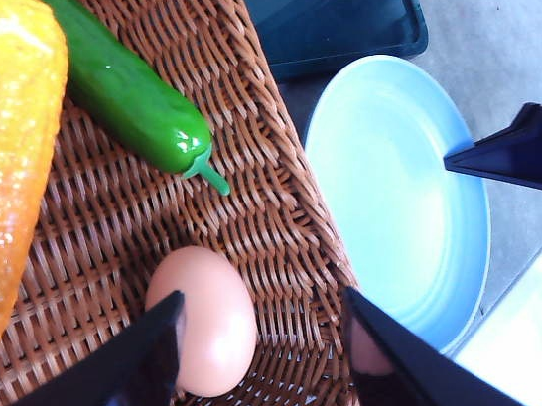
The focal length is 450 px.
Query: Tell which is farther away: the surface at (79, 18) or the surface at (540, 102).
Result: the surface at (540, 102)
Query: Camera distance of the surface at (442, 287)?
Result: 354mm
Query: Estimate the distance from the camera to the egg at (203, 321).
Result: 174mm
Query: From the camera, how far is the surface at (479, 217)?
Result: 375mm
